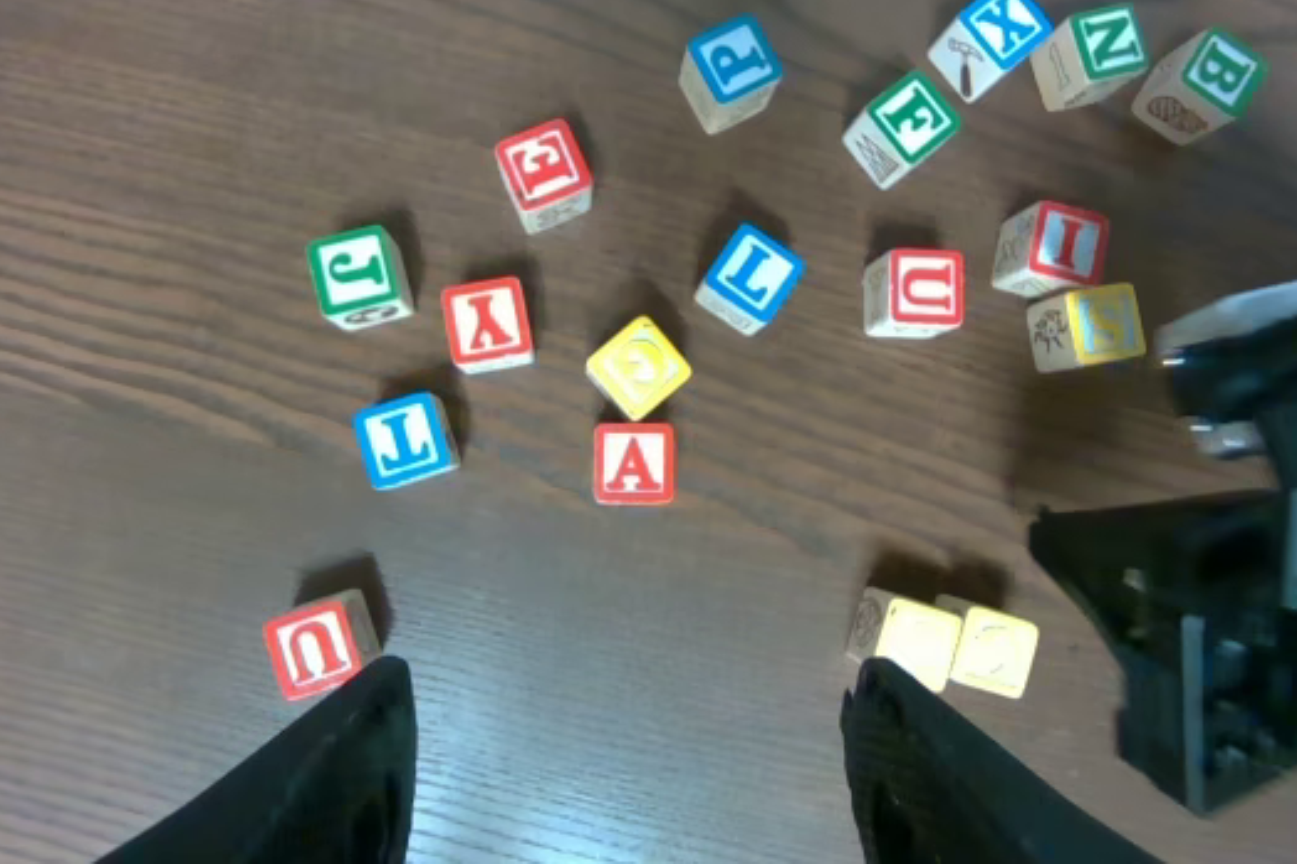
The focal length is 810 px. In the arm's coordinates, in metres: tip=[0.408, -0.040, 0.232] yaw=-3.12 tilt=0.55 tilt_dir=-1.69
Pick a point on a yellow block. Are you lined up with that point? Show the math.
Yellow block: pixel (637, 370)
Spot straight below the gripper: (571, 551)
Offset right in the picture: about 0.024 m
Offset up in the picture: about 0.072 m
Picture right, in the arm's axes = (cos(yaw), sin(yaw)) = (cos(-3.12), sin(-3.12)) = (-1.000, -0.022)
Picture up, in the arm's axes = (-sin(yaw), cos(yaw)) = (0.022, -1.000)
Move = offset right * picture right + offset up * picture up = 0.024 * (-1.000, -0.022) + 0.072 * (0.022, -1.000) = (-0.022, -0.073) m
New position = tip + move = (0.408, -0.040) + (-0.022, -0.073) = (0.386, -0.113) m
Length of the move = sqrt((-0.022)^2 + (-0.073)^2) = 0.076 m
Lined up (within 0.02 m)? 0.076 >= 0.02, so no
